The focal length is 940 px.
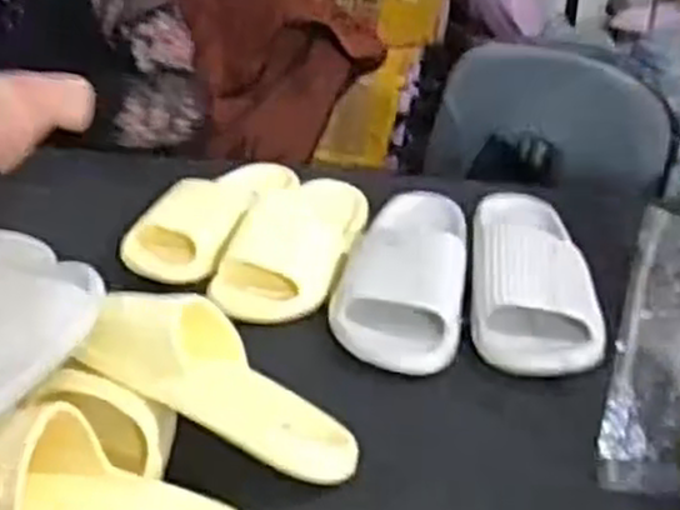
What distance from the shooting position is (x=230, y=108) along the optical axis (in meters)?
1.577

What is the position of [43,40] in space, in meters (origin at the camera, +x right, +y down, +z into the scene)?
(-0.397, -0.286, 1.207)

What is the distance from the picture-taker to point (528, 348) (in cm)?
81.1

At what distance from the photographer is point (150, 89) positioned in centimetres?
110.2

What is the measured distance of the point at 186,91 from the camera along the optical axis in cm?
115.6

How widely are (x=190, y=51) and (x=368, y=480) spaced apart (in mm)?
668

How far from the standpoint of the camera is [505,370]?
0.816 metres

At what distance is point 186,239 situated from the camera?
2.993 ft

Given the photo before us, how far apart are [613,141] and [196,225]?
753mm

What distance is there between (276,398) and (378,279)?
0.170 meters

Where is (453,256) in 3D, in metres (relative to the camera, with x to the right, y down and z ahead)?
(0.099, 0.000, 0.865)

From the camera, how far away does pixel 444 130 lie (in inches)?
66.41

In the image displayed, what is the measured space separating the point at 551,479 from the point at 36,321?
0.379m

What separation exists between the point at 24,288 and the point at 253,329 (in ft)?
0.763

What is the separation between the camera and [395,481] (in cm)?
69.9

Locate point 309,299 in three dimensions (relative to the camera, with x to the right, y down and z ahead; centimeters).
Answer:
(-3.1, 3.9, 87.3)

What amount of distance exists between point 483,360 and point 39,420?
1.300 ft

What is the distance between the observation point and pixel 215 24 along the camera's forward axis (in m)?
1.532
